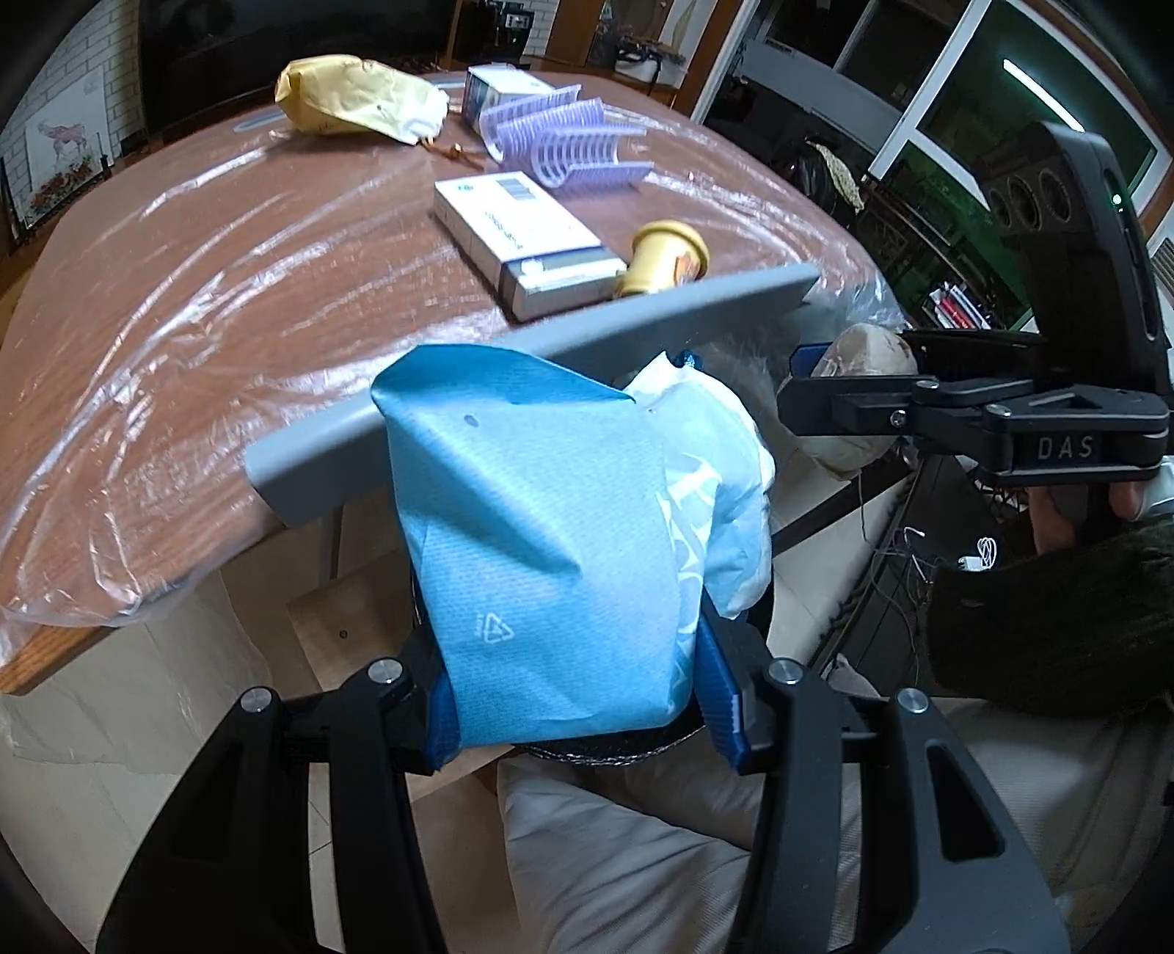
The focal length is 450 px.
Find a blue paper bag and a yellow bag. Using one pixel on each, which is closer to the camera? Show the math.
Blue paper bag: pixel (527, 475), depth ≈ 6.6 cm
Yellow bag: pixel (405, 114), depth ≈ 19.9 cm
Compare the depths: 6.6 < 19.9
Closer: blue paper bag
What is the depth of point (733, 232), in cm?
24.8
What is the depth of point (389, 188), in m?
0.186
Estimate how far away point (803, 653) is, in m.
0.958
